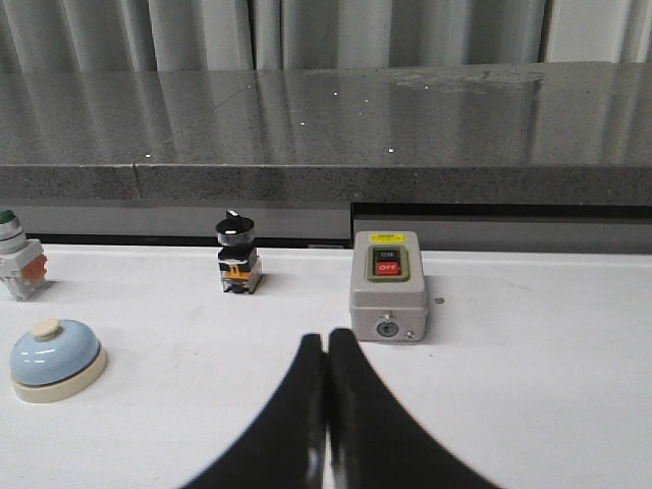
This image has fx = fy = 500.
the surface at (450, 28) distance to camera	1043 mm.
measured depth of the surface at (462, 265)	496 mm.
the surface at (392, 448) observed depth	68 mm.
